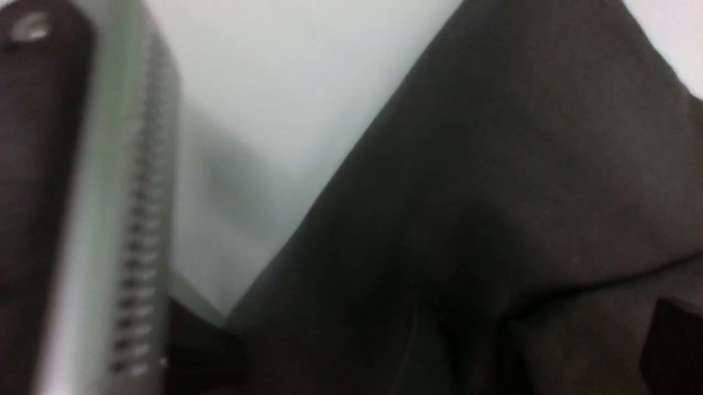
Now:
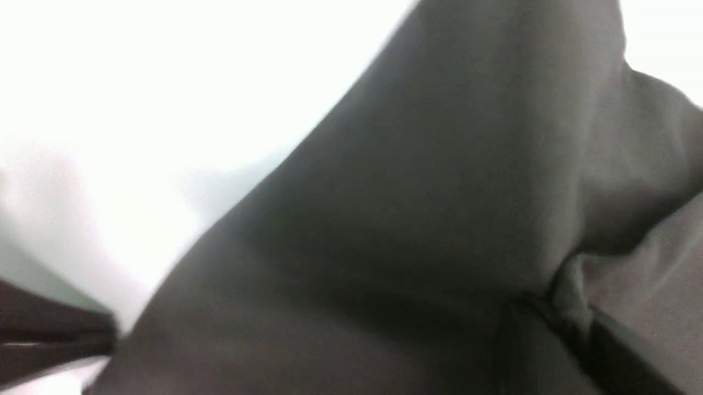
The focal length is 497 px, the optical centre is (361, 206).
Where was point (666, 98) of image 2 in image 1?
out of view
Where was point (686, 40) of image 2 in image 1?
out of view
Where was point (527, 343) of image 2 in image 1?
on the gripper
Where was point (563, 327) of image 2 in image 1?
on the gripper
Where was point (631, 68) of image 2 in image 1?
out of view
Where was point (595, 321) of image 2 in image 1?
on the gripper
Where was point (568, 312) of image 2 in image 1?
on the gripper
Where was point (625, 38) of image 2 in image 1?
out of view
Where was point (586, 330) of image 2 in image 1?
on the gripper
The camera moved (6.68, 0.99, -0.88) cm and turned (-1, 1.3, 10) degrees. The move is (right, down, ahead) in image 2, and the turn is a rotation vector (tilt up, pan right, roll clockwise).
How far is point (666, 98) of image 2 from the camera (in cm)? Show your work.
Same point in image 1: out of view, so can't triangulate
Depth by eye ≈ 17.6 cm
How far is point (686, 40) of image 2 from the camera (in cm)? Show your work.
Same point in image 1: out of view, so can't triangulate
Depth by eye ≈ 17.1 cm
